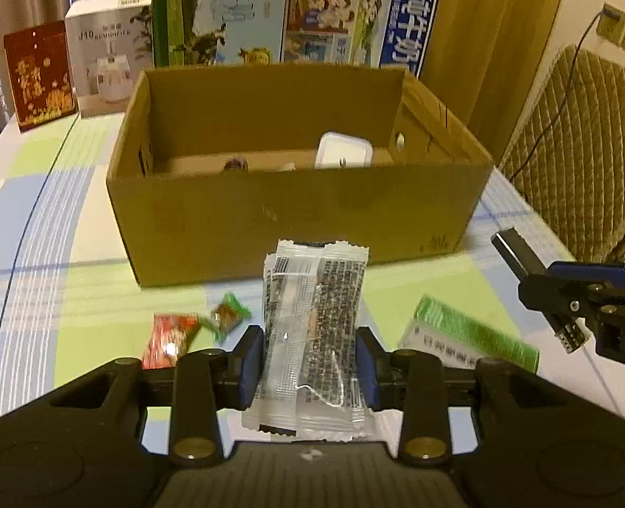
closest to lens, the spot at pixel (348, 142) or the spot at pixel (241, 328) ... the spot at pixel (241, 328)
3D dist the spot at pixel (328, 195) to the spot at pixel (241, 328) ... 13.9 centimetres
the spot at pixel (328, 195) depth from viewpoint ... 31.7 centimetres
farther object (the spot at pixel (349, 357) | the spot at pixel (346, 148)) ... the spot at pixel (346, 148)
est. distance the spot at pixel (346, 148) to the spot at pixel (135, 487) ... 45.2 centimetres
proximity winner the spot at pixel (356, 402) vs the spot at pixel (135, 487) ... the spot at pixel (135, 487)
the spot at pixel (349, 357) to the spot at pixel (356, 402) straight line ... 1.8 centimetres
